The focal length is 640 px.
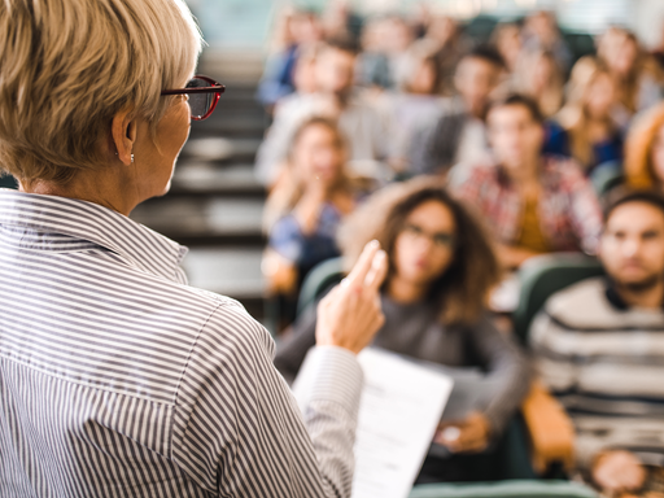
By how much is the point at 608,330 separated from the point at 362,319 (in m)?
1.04

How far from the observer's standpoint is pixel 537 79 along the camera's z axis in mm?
4094

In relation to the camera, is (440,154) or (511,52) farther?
(511,52)

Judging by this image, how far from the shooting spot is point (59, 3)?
480 millimetres

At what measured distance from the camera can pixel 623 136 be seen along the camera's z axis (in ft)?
11.7

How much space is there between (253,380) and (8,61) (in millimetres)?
297

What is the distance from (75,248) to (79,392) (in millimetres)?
122

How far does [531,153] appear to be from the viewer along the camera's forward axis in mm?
2542

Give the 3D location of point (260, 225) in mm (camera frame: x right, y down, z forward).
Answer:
(-350, -117, 3175)

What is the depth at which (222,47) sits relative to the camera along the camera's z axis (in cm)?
701

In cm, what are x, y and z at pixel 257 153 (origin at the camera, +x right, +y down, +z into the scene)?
(-45, -58, 398)

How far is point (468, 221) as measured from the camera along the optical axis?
61.6 inches

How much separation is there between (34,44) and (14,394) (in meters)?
0.28

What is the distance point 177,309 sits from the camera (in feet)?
1.67

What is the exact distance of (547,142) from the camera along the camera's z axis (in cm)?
327

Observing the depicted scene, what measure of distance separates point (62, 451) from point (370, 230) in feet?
3.62

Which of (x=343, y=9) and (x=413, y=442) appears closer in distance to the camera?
(x=413, y=442)

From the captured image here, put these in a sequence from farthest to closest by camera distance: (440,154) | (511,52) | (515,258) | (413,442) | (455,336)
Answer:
(511,52)
(440,154)
(515,258)
(455,336)
(413,442)

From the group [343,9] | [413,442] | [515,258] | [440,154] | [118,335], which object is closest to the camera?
[118,335]

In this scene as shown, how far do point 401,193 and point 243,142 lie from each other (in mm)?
2761

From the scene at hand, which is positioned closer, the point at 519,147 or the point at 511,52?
the point at 519,147

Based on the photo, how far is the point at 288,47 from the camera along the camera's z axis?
4753 mm

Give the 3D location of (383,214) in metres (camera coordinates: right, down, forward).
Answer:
(0.12, -0.08, 1.55)
